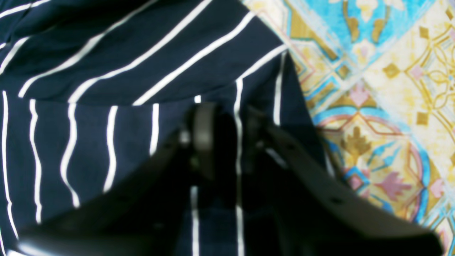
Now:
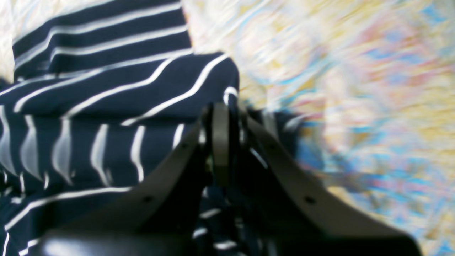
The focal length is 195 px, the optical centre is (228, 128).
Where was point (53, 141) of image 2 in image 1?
out of view
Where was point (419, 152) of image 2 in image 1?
out of view
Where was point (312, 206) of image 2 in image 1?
on the gripper
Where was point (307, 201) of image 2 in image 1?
on the gripper
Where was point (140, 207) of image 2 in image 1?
on the gripper
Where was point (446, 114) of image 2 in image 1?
out of view
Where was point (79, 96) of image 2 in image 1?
moved
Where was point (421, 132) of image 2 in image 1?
out of view
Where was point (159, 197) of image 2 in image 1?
on the gripper
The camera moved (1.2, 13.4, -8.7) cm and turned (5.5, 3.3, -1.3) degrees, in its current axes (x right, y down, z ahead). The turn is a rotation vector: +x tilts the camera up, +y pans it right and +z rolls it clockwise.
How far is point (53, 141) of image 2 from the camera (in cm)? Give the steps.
Same point in image 1: out of view, so can't triangulate
Estimated depth ≈ 16.4 cm
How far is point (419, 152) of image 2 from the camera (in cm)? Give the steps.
Same point in image 1: out of view, so can't triangulate
Estimated depth ≈ 19.0 cm
